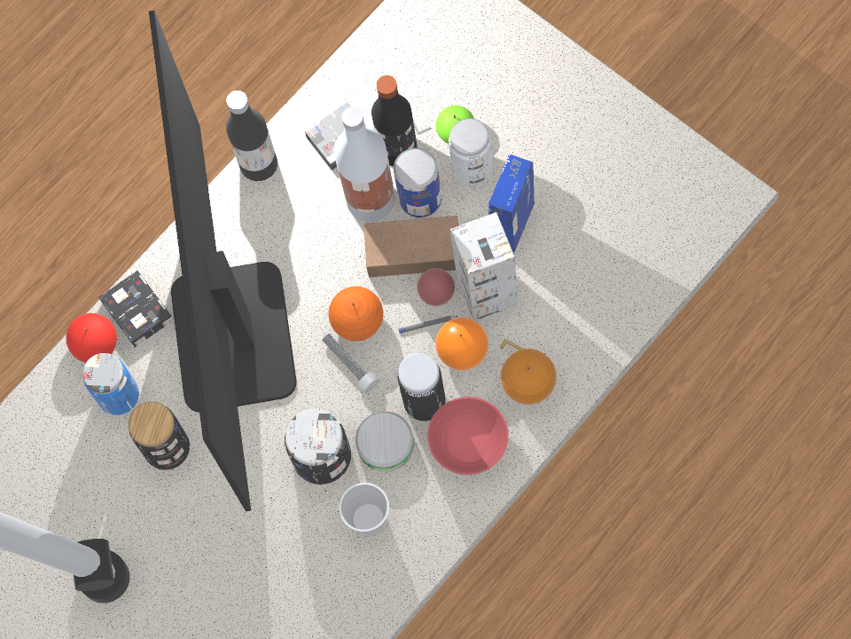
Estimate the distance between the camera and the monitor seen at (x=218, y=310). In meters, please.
Around 2.92 m.
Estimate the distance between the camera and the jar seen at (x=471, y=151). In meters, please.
Around 3.06 m.
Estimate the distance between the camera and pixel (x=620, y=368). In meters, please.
Around 3.06 m.
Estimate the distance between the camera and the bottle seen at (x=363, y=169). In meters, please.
Around 2.98 m.
